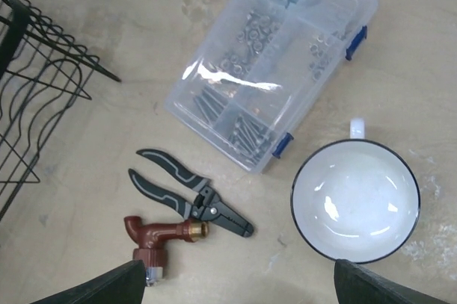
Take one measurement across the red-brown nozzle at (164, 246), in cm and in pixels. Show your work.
Actual size ≈ 5.0 cm
Edge pixels: (163, 266), (166, 224)
Size in pixels = sqrt((166 - 163)^2 + (266 - 224)^2) = 42 px
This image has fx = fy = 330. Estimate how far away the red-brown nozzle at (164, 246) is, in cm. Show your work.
Depth = focal length * actual size / size in pixels = 330 * 5.0 / 42 = 39.3 cm
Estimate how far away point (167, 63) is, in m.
0.41
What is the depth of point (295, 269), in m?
0.34
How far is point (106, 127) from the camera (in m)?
0.43
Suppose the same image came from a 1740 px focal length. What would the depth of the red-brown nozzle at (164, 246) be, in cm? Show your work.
Depth = focal length * actual size / size in pixels = 1740 * 5.0 / 42 = 207.1 cm
